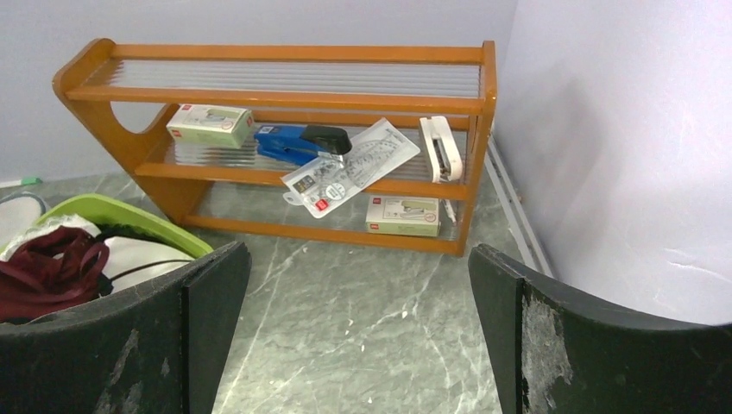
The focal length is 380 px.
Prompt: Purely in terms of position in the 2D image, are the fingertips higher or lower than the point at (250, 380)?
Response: Higher

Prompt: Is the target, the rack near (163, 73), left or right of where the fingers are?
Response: Left

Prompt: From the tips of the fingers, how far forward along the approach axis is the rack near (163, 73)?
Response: Roughly 0.324 m

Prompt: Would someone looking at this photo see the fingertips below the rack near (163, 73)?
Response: Yes

